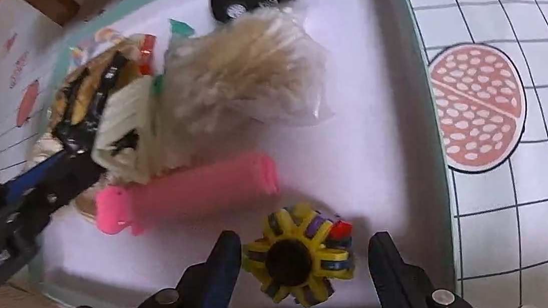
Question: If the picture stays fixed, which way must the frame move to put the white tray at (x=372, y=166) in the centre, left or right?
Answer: right

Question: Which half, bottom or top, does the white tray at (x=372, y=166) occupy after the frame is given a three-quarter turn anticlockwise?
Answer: bottom

